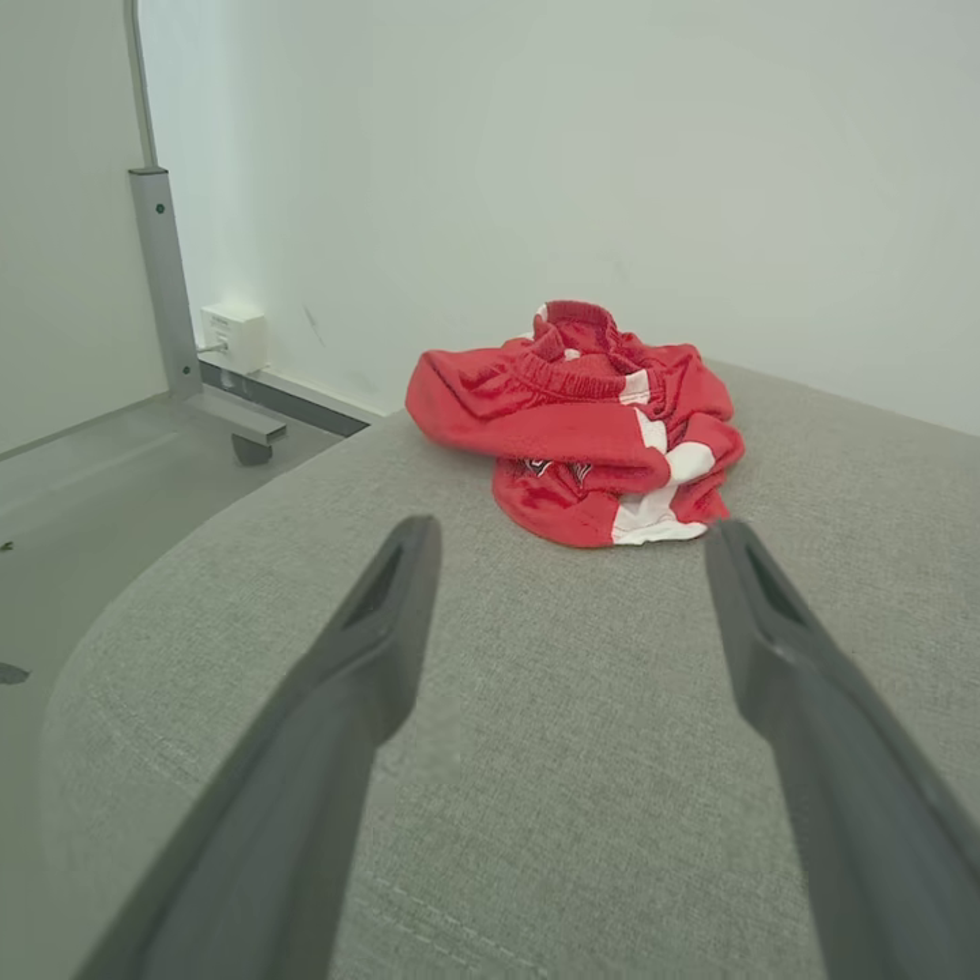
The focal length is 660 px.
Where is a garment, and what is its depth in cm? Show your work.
Pixel: (583, 422)
Opposite edges: (421, 358), (720, 486)
Span in pixels = √((720 - 421)² + (486 - 358)²) = 325 px
Physical span ≈ 17.8 cm
Distance = focal length · physical span / span in pixels = 660 · 17.8 / 325 = 36.1 cm
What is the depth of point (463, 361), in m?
0.408
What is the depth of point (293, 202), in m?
0.875
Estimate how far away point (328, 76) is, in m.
0.776
